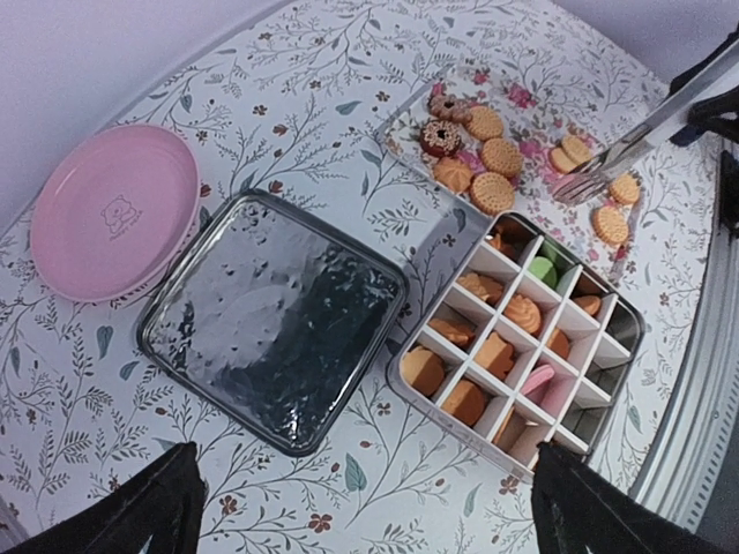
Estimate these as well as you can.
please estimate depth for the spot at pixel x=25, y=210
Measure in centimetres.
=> 33.7 centimetres.
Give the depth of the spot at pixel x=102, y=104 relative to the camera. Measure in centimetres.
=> 37.2 centimetres.
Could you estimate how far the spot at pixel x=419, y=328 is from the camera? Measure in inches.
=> 10.9 inches.
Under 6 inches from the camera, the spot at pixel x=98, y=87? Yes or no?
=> No.
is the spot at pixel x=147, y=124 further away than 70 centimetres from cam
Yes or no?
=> No.
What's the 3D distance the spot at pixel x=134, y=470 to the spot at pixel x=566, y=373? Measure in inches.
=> 14.7 inches.
